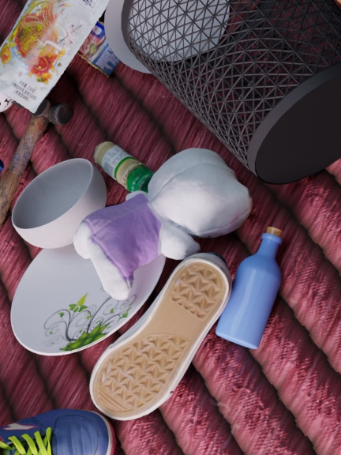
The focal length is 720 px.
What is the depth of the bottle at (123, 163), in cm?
96.1
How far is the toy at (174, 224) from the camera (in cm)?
84.2
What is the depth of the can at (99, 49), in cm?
107.4
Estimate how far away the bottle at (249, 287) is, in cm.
78.4
